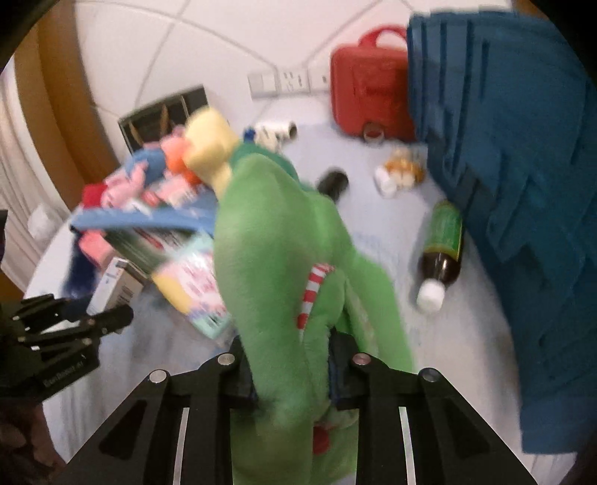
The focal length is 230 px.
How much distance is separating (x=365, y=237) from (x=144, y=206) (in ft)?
0.885

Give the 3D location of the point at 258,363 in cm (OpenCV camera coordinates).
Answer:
(-1.2, 3.7, 7.1)

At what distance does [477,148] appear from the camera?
0.510 feet

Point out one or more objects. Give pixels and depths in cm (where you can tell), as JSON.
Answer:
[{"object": "brown bottle", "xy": [440, 254], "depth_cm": 19.3}, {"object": "blue crate", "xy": [522, 149]}, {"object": "red case", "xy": [369, 75], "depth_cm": 34.6}, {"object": "green plush toy", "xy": [269, 243]}]

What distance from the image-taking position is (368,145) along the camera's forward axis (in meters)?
0.455

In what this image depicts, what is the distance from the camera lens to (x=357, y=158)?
41.6cm

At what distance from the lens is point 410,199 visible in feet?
1.034

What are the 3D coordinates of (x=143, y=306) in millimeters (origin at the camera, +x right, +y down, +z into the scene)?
(-191, 66, 243)

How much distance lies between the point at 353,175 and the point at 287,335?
353 mm

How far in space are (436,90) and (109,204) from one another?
52.1 centimetres

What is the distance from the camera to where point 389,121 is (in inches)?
16.33

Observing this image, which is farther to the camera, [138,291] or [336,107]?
[336,107]

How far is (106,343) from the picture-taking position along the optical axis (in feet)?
0.684

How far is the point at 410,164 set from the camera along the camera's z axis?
1.098 feet

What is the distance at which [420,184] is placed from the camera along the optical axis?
1.109ft

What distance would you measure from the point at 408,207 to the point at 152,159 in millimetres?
524

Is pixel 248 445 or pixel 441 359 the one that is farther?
pixel 441 359

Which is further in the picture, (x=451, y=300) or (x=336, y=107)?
(x=336, y=107)
